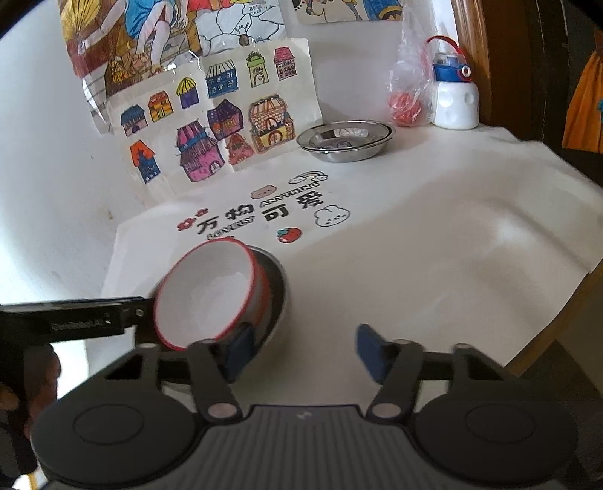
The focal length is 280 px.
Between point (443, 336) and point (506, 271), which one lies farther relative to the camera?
point (506, 271)

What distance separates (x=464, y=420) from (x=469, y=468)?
15mm

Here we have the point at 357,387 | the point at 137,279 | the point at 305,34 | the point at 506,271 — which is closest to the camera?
the point at 357,387

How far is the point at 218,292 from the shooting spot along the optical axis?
17.5 cm

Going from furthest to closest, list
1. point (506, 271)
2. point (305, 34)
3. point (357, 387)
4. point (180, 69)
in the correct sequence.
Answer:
point (305, 34) > point (180, 69) > point (506, 271) > point (357, 387)

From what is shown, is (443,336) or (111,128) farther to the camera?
(111,128)

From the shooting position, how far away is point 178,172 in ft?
1.508

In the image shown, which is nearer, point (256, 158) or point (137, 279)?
point (137, 279)

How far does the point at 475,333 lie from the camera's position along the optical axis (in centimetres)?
17.2

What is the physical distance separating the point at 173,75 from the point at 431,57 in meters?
0.460

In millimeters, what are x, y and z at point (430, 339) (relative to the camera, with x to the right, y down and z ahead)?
(90, 56, 180)

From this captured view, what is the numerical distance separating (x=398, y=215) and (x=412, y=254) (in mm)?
64

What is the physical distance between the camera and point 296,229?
314 mm

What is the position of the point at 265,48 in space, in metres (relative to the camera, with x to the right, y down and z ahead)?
(-0.068, -0.370, 0.378)

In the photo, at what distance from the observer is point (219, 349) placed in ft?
0.309

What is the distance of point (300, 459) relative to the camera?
42mm

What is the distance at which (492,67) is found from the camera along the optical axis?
1.229 ft

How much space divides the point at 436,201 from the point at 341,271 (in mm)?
150

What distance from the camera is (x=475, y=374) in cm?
7.3

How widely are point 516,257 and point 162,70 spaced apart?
1.815 ft

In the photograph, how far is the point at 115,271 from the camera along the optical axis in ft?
1.141

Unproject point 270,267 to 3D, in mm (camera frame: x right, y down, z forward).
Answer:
(-22, 4, 177)

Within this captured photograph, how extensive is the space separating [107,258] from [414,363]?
61.7 centimetres
